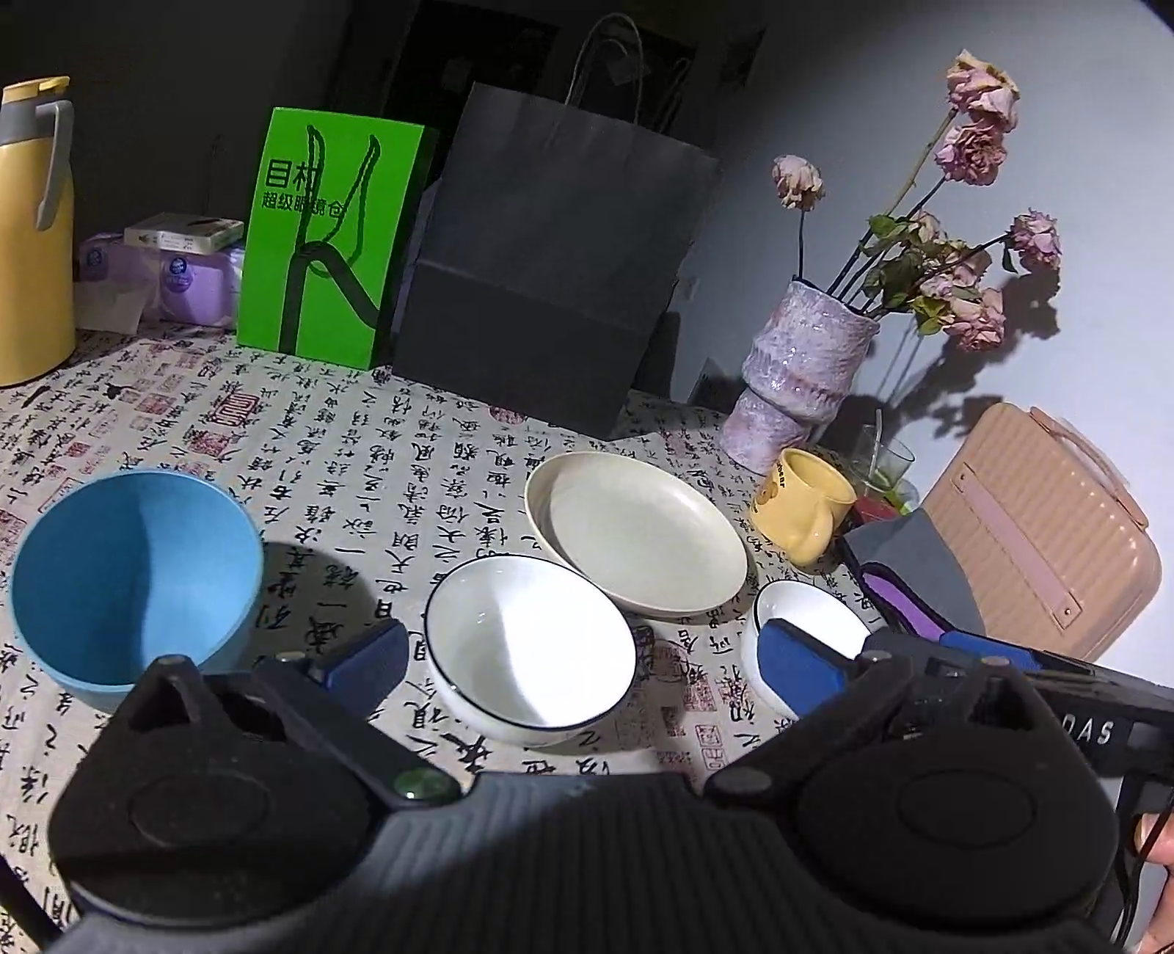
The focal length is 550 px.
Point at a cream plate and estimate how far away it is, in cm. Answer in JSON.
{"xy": [637, 533], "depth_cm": 49.3}
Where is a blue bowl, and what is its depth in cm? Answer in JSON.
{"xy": [136, 579], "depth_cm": 25.4}
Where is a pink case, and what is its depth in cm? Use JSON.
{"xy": [1041, 529], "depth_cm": 44.8}
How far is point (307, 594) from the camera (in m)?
0.317
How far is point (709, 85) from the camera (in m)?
2.115
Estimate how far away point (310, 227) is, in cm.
47.7
